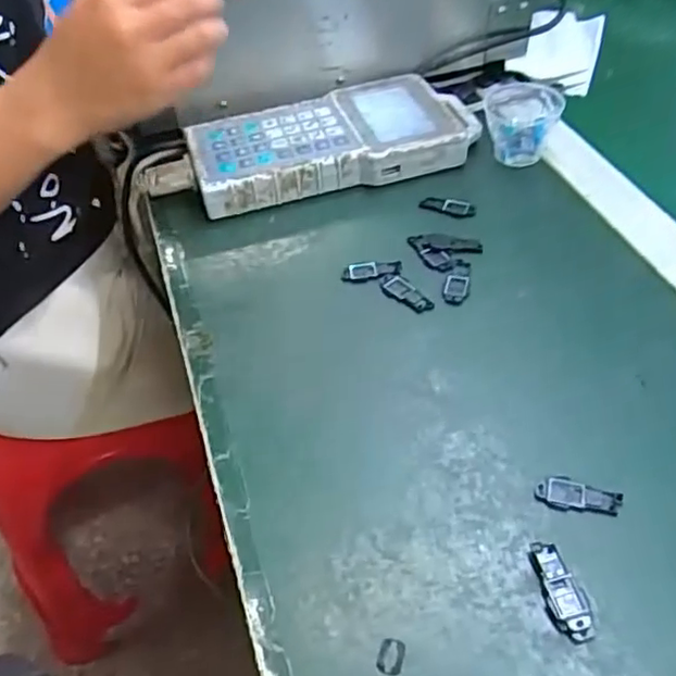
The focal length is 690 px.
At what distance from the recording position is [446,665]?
29.2 cm

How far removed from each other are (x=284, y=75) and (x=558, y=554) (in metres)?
0.419

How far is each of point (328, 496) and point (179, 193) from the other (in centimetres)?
27.5

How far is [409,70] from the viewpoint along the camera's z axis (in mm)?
582

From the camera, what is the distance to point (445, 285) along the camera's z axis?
0.443 metres

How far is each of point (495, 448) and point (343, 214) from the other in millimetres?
224

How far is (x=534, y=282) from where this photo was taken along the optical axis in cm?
44.3

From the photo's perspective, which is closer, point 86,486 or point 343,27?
point 343,27

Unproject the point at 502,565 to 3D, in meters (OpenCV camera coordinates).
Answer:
(0.076, 0.105, 0.318)

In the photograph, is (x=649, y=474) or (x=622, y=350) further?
(x=622, y=350)

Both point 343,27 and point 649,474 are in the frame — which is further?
point 343,27

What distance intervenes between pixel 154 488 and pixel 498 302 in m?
0.866

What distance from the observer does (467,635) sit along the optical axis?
0.980 feet

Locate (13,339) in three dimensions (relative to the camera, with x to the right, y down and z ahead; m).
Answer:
(-0.292, 0.001, 0.620)

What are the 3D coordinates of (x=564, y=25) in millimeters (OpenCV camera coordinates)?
(223, -308, 679)

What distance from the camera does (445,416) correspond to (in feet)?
1.233

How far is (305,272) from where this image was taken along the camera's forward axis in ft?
1.524

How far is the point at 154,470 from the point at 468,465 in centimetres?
88.7

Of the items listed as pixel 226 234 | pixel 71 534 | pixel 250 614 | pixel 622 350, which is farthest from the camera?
pixel 71 534

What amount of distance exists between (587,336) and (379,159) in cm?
19.9

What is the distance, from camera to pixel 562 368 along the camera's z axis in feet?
1.296

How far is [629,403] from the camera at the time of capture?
37.2cm

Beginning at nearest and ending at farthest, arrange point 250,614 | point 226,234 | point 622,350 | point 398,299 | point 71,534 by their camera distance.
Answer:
point 250,614 → point 622,350 → point 398,299 → point 226,234 → point 71,534
